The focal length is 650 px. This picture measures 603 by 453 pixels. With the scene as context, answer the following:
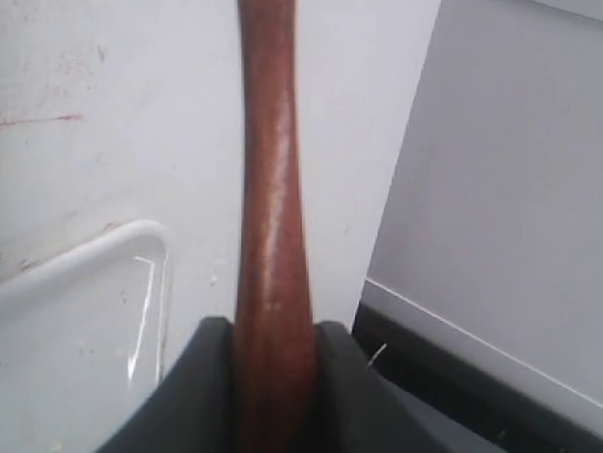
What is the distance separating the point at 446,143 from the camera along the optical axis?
0.97 m

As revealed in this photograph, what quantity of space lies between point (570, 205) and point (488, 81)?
20.3cm

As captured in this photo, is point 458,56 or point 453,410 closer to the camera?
point 458,56

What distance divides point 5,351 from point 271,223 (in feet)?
0.63

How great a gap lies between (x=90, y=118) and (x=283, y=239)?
0.543ft

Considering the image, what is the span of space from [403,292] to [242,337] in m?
1.06

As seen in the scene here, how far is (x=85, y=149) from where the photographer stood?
0.24m

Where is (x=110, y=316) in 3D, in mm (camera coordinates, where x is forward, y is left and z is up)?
(297, 88, -41)

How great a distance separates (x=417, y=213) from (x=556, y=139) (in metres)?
0.25

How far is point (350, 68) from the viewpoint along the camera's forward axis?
1.352ft

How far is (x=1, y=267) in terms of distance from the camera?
23.2cm

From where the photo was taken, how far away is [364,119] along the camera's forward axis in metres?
0.46

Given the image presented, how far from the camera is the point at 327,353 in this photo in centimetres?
10.4

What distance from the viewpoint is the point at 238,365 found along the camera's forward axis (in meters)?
0.10

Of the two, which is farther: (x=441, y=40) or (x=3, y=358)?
(x=441, y=40)

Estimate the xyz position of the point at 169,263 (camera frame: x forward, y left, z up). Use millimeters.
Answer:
(320, 65, -18)

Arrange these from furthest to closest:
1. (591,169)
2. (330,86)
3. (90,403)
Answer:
(591,169) → (330,86) → (90,403)

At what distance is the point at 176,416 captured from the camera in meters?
0.08

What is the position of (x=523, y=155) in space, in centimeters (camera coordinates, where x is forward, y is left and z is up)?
(91.3, -30.6, 9.9)

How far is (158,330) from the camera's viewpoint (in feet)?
1.10

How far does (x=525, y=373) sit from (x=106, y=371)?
35.29 inches

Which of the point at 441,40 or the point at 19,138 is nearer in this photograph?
the point at 19,138

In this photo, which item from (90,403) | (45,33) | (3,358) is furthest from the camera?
(90,403)
